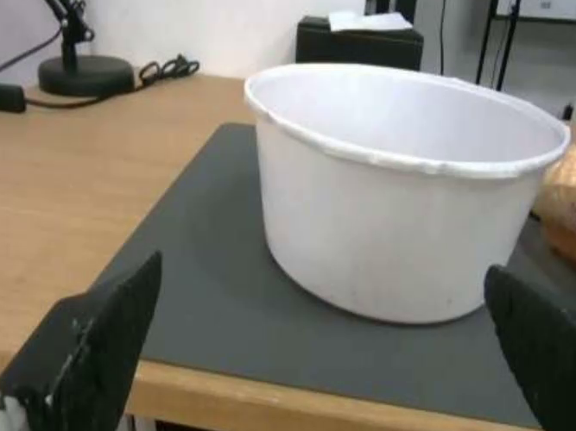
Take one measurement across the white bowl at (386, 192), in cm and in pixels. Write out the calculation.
Physical size ≈ 17.3 cm
Edges: (260, 170), (525, 218)
Size in the image = √((525 − 260)² + (218 − 170)²) = 269 px
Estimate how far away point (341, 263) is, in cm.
26.7
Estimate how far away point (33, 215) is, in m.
0.364
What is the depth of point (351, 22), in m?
0.670
